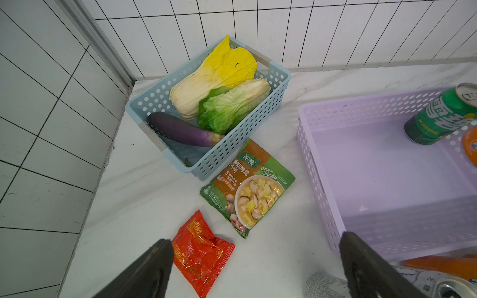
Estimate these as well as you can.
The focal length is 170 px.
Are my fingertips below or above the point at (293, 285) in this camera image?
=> above
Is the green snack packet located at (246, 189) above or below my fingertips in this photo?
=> above
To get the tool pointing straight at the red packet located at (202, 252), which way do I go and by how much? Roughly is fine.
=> 3 inches left, then 7 inches down
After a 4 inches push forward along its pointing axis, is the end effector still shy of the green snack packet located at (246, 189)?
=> yes
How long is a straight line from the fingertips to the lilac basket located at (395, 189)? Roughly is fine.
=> ~15 inches
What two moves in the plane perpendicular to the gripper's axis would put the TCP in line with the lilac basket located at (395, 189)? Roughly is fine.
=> 11 inches right, then 5 inches down
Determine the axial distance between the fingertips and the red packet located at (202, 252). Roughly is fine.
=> ~4 inches
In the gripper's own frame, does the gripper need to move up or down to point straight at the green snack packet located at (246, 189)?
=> down
